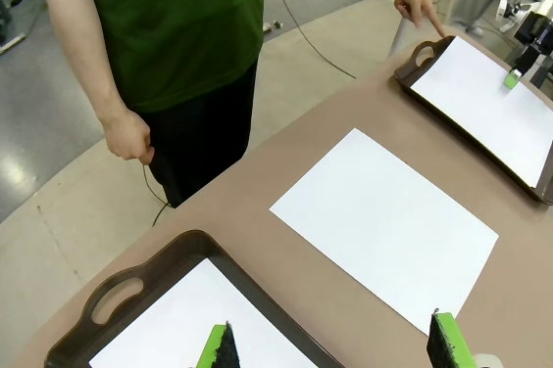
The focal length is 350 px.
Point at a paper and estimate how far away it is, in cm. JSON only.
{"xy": [382, 222], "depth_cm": 50.1}
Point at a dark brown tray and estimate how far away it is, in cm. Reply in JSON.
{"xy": [547, 188], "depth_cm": 58.2}
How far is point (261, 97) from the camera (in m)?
1.749
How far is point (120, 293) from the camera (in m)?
0.393
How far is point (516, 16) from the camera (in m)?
0.588
